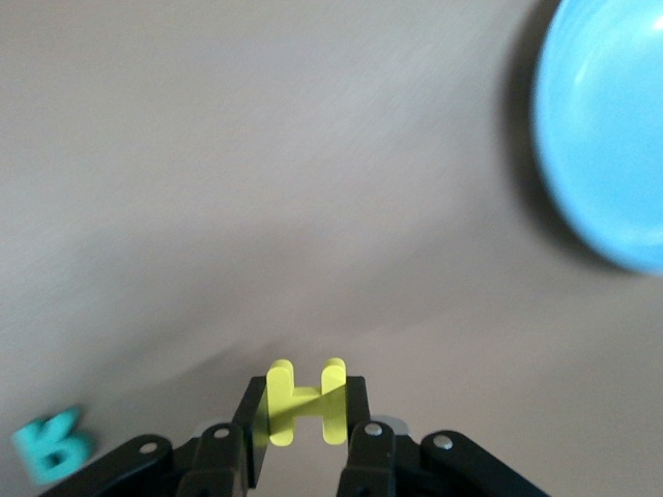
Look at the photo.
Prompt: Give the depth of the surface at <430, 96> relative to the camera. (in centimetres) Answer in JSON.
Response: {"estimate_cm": 22.1}

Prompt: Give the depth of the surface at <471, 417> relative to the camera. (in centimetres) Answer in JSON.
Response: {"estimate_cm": 25.5}

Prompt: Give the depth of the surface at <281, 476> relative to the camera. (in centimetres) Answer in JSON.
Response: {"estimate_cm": 24.2}

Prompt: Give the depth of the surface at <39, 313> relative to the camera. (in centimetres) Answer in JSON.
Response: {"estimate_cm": 20.9}

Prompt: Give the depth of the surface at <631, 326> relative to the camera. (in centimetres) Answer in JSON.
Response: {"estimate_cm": 26.1}

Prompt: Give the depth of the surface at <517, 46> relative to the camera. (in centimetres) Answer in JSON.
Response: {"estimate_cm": 22.3}

